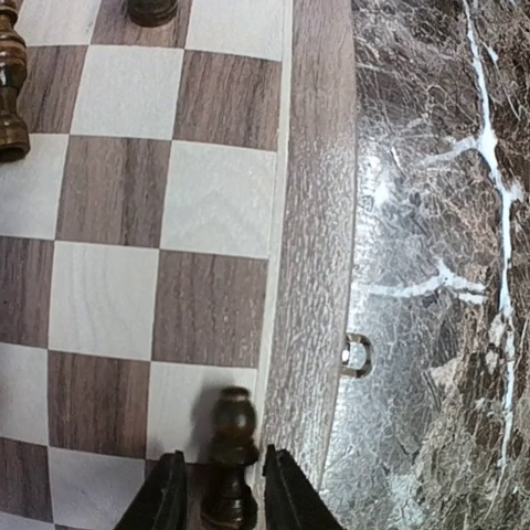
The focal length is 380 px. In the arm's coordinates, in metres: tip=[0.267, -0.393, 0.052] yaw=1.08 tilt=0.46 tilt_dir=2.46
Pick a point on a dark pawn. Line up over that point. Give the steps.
Dark pawn: pixel (230, 507)
Where the gripper would land: (225, 467)
Gap right in the image ≈ 0.001 m
Gap up in the image ≈ -0.012 m
Image right, in the arm's axes = (cos(yaw), sin(yaw)) = (cos(1.08), sin(1.08)) = (0.471, 0.882)
Image up, in the arm's axes = (-sin(yaw), cos(yaw)) = (-0.882, 0.471)
Move = gap right × image right + gap up × image up = 0.001 × (0.471, 0.882) + (-0.012) × (-0.882, 0.471) = (0.011, -0.005) m
New position = tip + move = (0.267, -0.393) + (0.011, -0.005) = (0.278, -0.398) m
Distance to move = √(0.011² + (-0.005)²) = 0.012 m
Lined up to begin with (within 0.02 m)? 0.012 < 0.02, so yes
